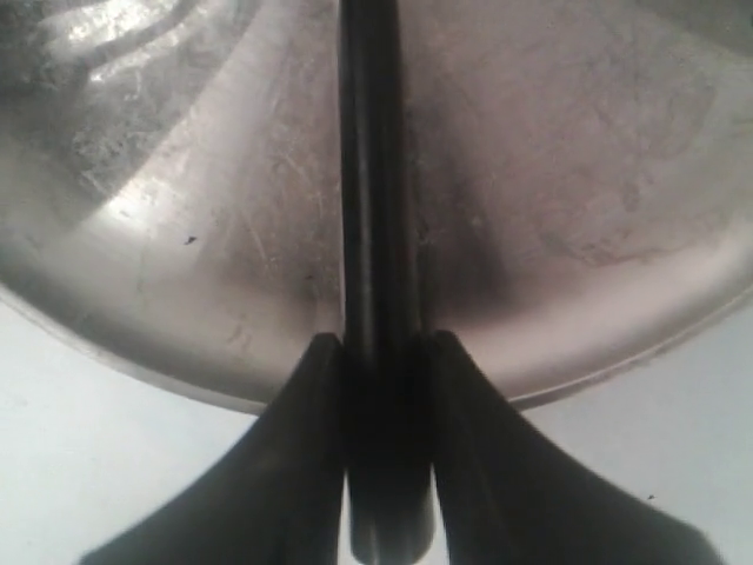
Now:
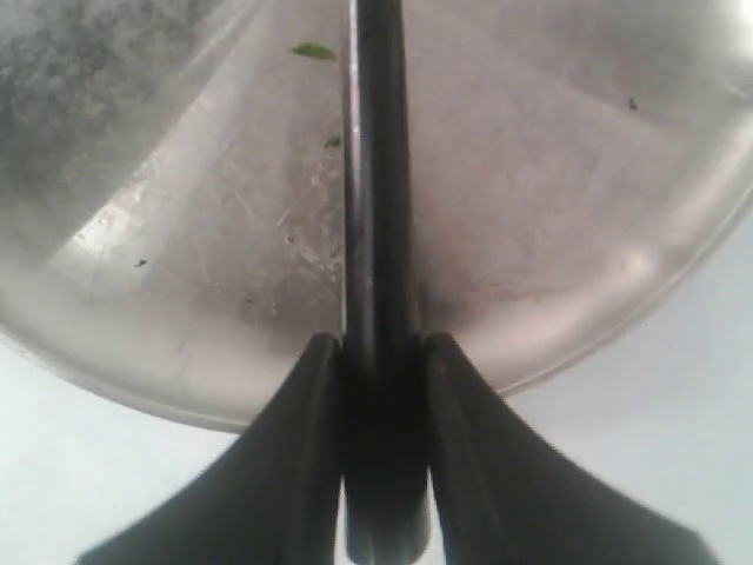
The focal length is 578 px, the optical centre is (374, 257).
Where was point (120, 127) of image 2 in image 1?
[157, 90]
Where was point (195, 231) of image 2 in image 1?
[246, 202]
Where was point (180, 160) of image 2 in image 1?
[224, 123]
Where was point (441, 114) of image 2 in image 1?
[522, 48]
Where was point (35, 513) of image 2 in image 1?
[102, 504]
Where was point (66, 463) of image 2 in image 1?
[129, 452]
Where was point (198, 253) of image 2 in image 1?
[250, 227]
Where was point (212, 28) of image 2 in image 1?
out of view
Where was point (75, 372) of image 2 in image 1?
[130, 361]
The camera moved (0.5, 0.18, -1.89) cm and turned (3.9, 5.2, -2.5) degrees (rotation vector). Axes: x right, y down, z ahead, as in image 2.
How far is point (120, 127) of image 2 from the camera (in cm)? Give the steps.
In image 1: (157, 90)
Lens distortion: small
With the camera's turn undone = (157, 90) rotated by (-3.9, -5.2, 2.5) degrees = (106, 116)
Parallax in x = 106 - 120 = -14 px
Pixels from centre = 106 - 374 = -268 px
Depth = (focal length * move right - pixels from centre * move ahead) / parallax = (578 * 0.5 - (-268) * (-1.89)) / (-14) = (289 - 506.52) / (-14) = -217.52 / (-14) = 15.5 cm
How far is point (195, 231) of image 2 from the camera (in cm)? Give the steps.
In image 1: (246, 202)
Lens distortion: small
With the camera's turn undone = (246, 202) rotated by (-3.9, -5.2, 2.5) degrees = (192, 234)
Parallax in x = 192 - 195 = -3 px, too small to triangulate
Depth by eye ≈ 15.8 cm
